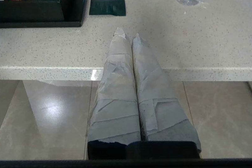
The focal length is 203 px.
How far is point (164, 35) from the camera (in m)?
0.399
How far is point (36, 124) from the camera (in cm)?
121.0
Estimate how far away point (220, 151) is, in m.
1.105
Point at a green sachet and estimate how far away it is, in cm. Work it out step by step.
Pixel: (107, 6)
Edges: (90, 7), (125, 7)
Apparent size = 125 − 90 = 35 px
Physical size ≈ 8.1 cm
Depth = focal length × physical size / apparent size = 203 × 8.1 / 35 = 47.0 cm
